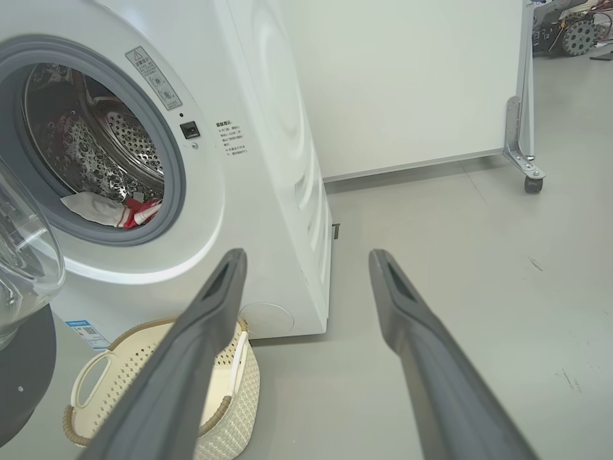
real distance the spot at pixel (529, 308) to the spot at pixel (398, 119) (cm) ... 58.1
the spot at pixel (554, 119) distance from viewpoint (cm) ... 113.5
estimated depth of the spot at pixel (35, 138) (cm) ... 49.6
farther from camera (the spot at pixel (559, 53) vs the spot at pixel (533, 179)) ... spot at pixel (559, 53)
true distance the spot at pixel (554, 119) to the spot at pixel (35, 138) (cm) ... 150.9
measured depth of the spot at pixel (398, 119) (cm) ... 90.3
the spot at pixel (469, 185) vs the spot at pixel (529, 308) depth delta (cm) ... 36.6
